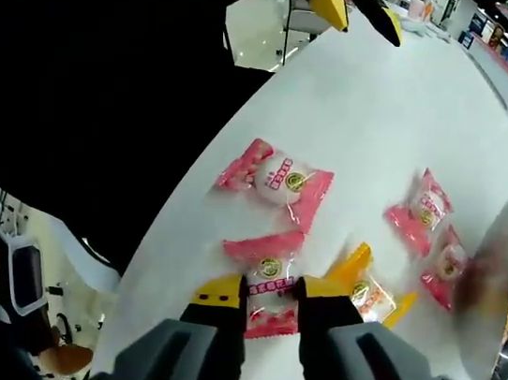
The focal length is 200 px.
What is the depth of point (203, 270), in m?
0.12
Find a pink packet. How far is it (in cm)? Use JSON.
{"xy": [284, 181], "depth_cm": 13.2}
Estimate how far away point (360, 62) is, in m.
0.24
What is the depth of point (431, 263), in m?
0.12
